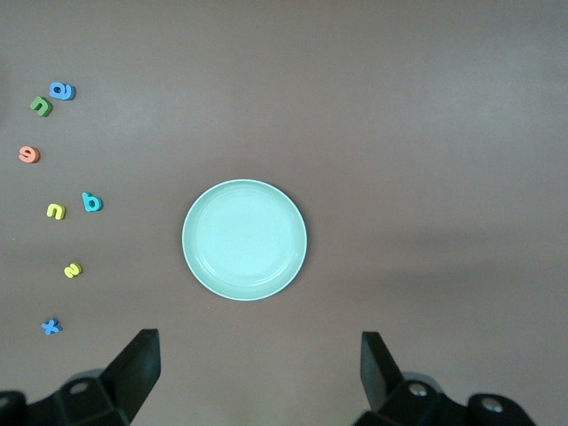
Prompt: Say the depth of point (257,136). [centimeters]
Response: 54.5 cm

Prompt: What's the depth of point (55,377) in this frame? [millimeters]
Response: 618 mm

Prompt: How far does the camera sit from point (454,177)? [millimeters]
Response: 552 mm

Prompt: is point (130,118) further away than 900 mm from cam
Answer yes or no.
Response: no

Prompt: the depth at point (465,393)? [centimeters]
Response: 61.1 cm

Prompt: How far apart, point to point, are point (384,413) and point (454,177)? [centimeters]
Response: 53.3 cm

